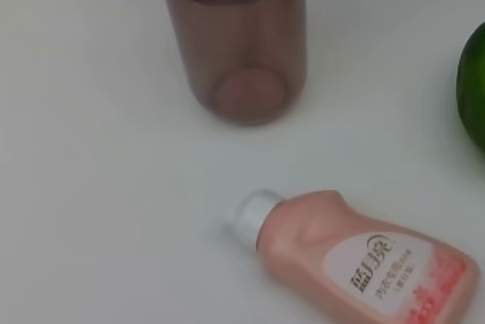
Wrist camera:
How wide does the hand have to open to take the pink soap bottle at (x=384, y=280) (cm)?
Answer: 4.7 centimeters.
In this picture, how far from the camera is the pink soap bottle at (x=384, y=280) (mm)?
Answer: 376 millimeters.
